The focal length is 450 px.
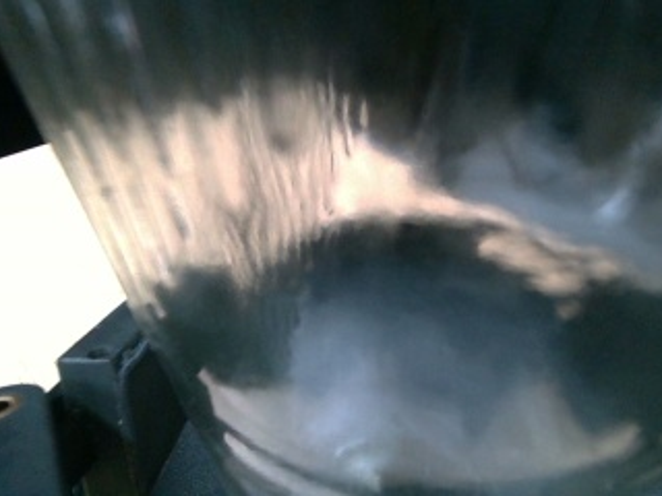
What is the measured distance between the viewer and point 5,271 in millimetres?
272

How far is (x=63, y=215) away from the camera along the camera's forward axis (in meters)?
0.312

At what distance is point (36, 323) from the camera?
244 millimetres

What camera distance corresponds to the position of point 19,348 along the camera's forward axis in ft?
0.762

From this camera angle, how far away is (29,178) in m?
0.345

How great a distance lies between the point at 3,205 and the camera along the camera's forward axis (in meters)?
0.319
